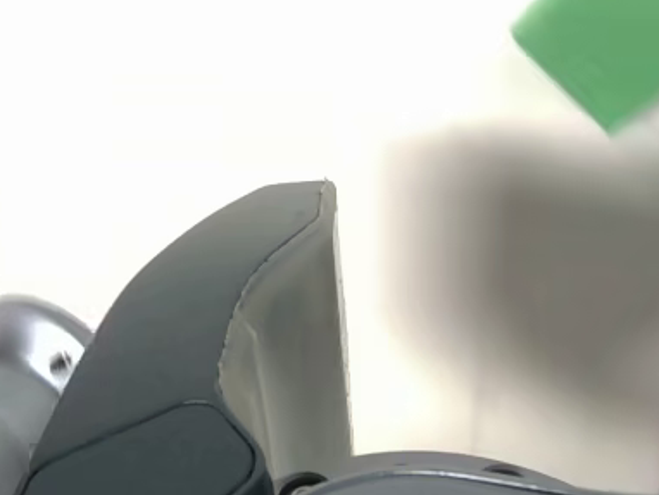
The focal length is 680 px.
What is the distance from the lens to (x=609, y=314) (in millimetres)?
252

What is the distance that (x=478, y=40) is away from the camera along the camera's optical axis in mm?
222

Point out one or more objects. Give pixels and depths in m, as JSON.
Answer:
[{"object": "green cube", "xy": [625, 19], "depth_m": 0.178}]

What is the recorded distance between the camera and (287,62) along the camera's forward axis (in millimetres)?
246

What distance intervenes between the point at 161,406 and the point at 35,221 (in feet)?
0.89

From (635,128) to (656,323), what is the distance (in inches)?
2.97

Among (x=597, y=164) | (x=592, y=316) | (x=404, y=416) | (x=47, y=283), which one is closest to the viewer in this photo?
(x=597, y=164)

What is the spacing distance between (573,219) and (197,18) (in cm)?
15.5

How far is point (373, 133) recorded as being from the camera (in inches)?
9.77

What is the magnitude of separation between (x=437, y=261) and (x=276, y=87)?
0.297ft

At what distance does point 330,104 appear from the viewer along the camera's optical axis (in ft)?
0.81

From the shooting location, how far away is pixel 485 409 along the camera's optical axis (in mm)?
288

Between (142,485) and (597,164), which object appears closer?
(142,485)

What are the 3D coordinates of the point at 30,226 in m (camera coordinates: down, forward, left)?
(-0.010, 0.319, 0.142)

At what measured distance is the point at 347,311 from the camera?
0.944 ft

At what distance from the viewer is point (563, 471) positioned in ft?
0.95

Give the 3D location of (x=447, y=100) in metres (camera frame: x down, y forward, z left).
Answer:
(-0.051, 0.235, -0.041)

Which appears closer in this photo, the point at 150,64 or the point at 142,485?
the point at 142,485
